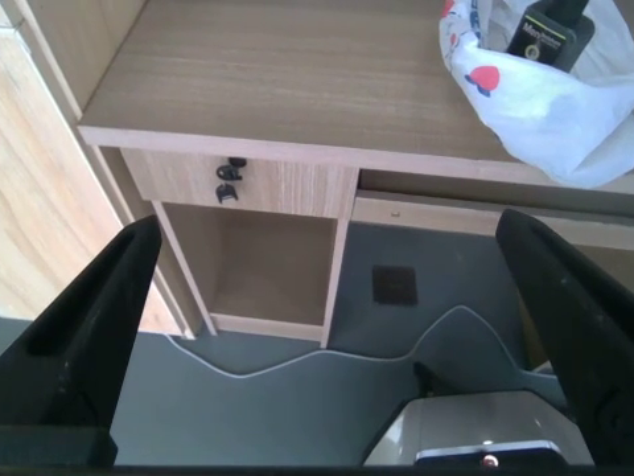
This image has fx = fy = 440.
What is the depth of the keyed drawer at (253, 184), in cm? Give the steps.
Physical span ≈ 28.4 cm
Opposite edges: (133, 174), (353, 193)
Span in the image = sqrt((353 - 133)^2 + (193 - 174)^2) = 221 px
Depth = focal length * physical span / span in the image = 440 * 28.4 / 221 = 56.5 cm
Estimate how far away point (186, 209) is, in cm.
75.2
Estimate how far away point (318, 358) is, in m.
1.06
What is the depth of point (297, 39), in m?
0.57
